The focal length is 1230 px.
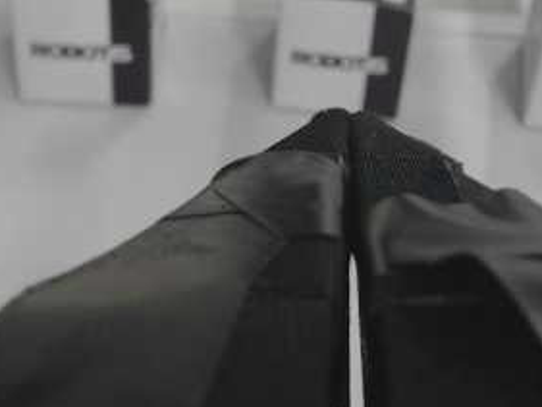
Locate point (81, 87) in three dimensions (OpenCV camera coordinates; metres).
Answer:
(-0.067, -0.041, 0.439)

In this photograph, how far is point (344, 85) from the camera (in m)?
0.438

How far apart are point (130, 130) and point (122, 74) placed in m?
0.020

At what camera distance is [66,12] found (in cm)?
41.5

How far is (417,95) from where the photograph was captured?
0.462 meters

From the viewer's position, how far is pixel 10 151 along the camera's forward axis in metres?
0.429

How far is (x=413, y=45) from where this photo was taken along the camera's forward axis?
19.05 inches

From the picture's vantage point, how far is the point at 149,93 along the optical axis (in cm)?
44.2

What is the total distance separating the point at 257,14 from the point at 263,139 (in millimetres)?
76

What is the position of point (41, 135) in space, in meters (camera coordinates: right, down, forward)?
(-0.080, -0.024, 0.435)

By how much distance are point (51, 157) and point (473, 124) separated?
153 millimetres

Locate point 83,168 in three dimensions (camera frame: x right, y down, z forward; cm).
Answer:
(-6.3, -1.2, 42.5)

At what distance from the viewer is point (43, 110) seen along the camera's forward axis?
1.459ft

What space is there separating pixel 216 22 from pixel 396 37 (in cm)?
9.3

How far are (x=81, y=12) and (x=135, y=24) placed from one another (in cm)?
1.8

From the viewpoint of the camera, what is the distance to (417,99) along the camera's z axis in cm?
46.1

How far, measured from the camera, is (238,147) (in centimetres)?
43.5
